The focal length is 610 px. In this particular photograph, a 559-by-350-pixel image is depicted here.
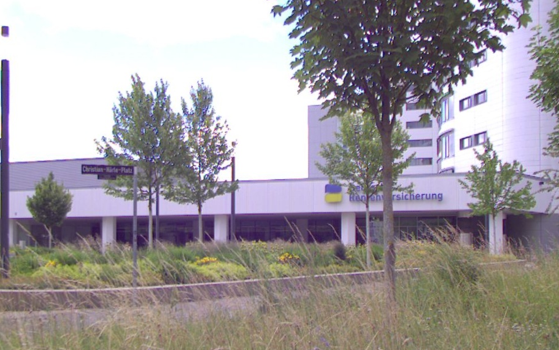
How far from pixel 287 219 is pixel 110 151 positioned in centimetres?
3835

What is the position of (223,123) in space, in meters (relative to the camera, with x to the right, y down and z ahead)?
(-2.24, -1.90, 23.76)

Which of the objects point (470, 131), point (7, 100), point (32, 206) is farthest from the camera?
point (470, 131)

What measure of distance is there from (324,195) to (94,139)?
26193 millimetres

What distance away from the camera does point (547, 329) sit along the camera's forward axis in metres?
6.94

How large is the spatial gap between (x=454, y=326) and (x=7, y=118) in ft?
37.2

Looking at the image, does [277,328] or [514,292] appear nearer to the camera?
[277,328]

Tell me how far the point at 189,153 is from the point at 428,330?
18372mm

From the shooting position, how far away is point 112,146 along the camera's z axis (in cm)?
2129

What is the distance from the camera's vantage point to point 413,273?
10049 mm

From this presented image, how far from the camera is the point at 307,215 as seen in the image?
53.1 m

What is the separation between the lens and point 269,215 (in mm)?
52052

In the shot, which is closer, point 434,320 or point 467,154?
point 434,320

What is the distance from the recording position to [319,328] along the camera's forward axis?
22.2 feet

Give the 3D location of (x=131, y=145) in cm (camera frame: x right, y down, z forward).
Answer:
(-537, -104, 2177)

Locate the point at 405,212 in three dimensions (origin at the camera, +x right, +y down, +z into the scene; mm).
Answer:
(9848, 2909, 49672)

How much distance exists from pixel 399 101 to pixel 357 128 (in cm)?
1555

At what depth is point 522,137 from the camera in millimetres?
48787

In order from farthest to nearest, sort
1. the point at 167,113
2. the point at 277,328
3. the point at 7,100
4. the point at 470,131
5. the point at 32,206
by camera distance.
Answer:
the point at 470,131 → the point at 32,206 → the point at 167,113 → the point at 7,100 → the point at 277,328

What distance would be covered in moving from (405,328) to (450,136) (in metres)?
52.8

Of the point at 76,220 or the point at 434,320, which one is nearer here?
the point at 434,320

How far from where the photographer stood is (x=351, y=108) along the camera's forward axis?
7266 millimetres

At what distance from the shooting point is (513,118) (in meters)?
49.5
